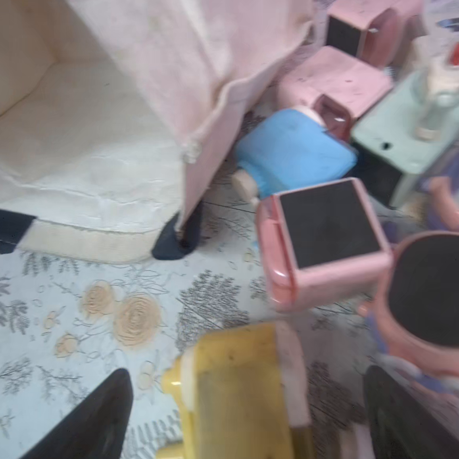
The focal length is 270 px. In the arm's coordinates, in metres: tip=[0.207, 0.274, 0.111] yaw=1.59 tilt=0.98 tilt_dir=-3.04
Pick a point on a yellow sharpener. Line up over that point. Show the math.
Yellow sharpener: at (240, 404)
Going straight down, the gripper lands at: (259, 389)
Offset right in the image ≈ -0.010 m
Offset up in the image ≈ -0.007 m
Image right, in the arm's axes = (cos(yaw), sin(yaw)) = (cos(1.59), sin(1.59)) = (-0.019, 1.000)
Image up, in the arm's axes = (-sin(yaw), cos(yaw)) = (-1.000, -0.019)
Move = offset right · image right + offset up · image up = -0.010 · (-0.019, 1.000) + (-0.007) · (-1.000, -0.019) = (0.007, -0.010) m
Goal = tip + move = (0.207, 0.274) + (0.007, -0.010) = (0.214, 0.264) m
Distance to move = √(0.007² + (-0.010)²) = 0.012 m
Lined up already (within 0.02 m)? 0.012 < 0.02, so yes
